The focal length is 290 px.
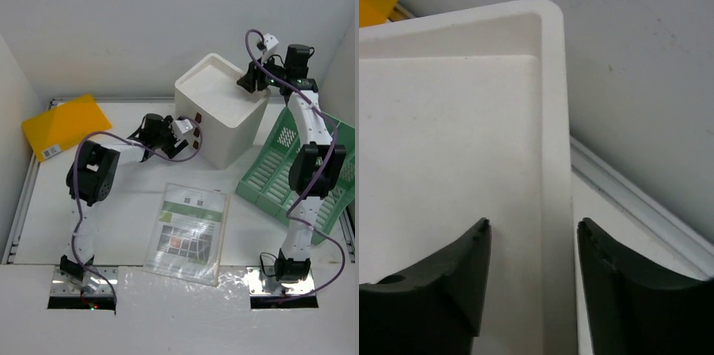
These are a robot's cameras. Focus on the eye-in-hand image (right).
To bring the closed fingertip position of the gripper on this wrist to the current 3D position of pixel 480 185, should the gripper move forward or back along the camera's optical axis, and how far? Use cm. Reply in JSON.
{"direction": "forward", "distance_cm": 2.6}

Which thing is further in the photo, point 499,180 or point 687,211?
point 687,211

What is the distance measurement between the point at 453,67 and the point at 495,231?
12.5cm

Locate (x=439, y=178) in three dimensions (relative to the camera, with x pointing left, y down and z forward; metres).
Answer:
(0.060, 0.001, 0.180)

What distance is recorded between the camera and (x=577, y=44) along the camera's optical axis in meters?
0.37

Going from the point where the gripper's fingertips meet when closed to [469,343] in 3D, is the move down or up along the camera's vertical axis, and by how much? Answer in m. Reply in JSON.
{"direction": "down", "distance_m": 0.033}

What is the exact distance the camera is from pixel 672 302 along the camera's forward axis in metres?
0.05

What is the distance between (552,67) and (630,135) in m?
0.28

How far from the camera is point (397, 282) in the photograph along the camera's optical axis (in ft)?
0.23

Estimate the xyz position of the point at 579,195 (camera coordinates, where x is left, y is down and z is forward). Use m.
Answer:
(-0.067, 0.027, 0.453)

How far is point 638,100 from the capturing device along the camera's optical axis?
1.188 ft

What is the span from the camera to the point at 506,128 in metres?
0.18

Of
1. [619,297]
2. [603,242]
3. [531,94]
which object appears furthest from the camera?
[531,94]

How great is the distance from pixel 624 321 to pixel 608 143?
0.41m

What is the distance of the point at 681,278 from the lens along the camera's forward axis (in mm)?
72

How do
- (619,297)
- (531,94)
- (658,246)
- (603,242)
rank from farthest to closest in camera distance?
(658,246) → (531,94) → (603,242) → (619,297)

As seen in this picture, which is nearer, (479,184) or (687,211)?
(479,184)

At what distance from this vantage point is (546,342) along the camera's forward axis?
117 millimetres

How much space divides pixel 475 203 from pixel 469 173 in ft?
0.06

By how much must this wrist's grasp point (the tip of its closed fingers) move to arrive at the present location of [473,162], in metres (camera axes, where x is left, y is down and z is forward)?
(0.037, -0.033, 0.031)

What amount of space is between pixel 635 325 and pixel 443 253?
6.3cm

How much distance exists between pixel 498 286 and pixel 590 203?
31.6 centimetres

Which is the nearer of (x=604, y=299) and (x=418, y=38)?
(x=604, y=299)

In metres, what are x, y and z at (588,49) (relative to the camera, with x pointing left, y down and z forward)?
(-0.065, -0.160, 0.365)

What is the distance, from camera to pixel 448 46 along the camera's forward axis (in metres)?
0.21

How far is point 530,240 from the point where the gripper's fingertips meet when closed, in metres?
0.01

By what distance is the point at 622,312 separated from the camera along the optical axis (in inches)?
2.83
